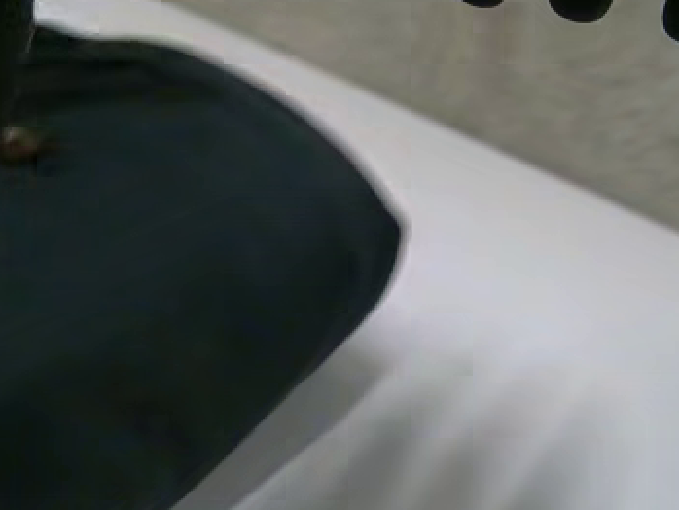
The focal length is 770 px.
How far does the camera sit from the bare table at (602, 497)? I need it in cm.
26.6 centimeters

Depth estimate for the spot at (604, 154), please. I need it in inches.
24.1 inches

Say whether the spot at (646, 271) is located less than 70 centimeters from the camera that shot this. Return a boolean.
true

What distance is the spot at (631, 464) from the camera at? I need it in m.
0.289 meters

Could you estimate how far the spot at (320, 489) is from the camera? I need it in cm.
23.2 centimeters

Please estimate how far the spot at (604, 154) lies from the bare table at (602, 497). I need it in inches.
15.8 inches

